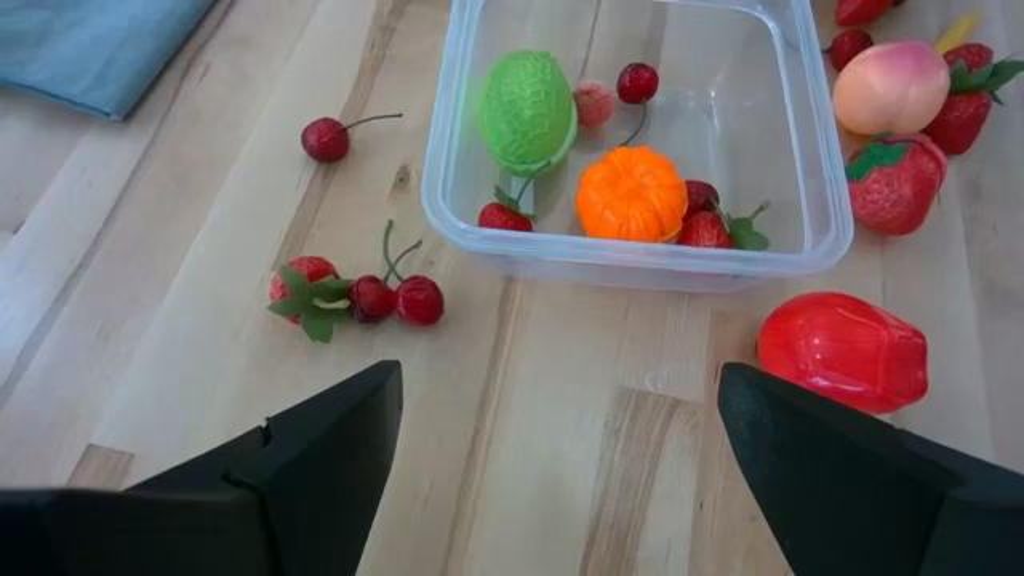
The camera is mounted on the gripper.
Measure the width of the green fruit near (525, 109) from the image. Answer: Around 0.047 meters
